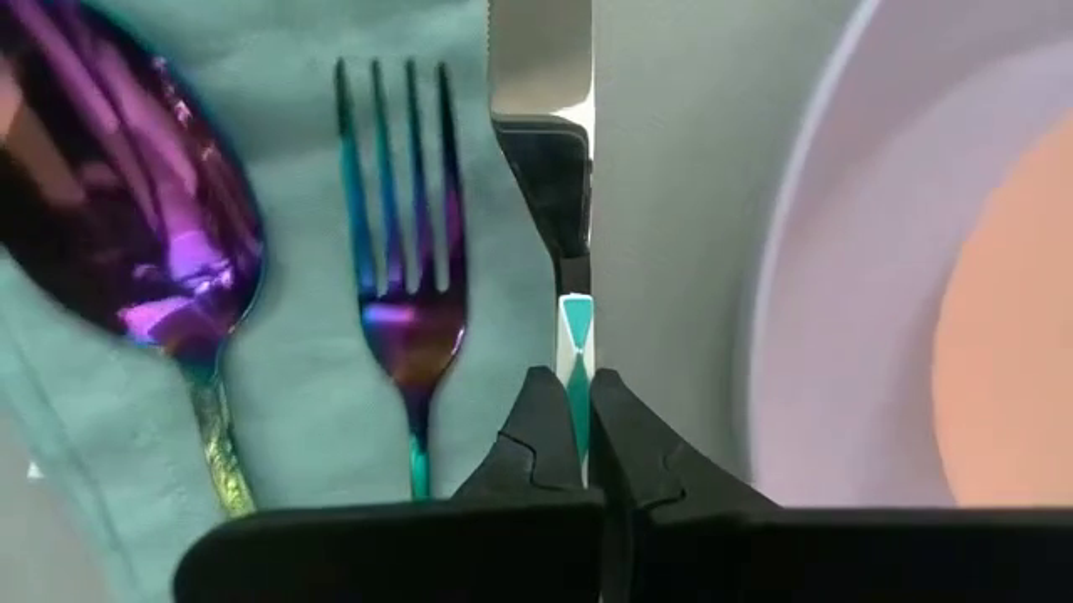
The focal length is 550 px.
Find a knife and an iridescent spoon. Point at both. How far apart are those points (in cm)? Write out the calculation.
Knife: at (544, 101), depth ≈ 9.9 cm
Iridescent spoon: at (136, 218), depth ≈ 11.1 cm
Gap in the image plane ≈ 8.6 cm
Depth gap = 11.1 − 9.9 = 1.2 cm
Straight-line distance = √(gap in the image plane² + depth gap²) = √(8.6² + 1.2²) = 8.7 cm
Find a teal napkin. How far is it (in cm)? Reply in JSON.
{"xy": [302, 101], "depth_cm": 11.5}
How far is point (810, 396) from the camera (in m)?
0.139
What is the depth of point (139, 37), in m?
0.106
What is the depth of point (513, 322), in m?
0.133
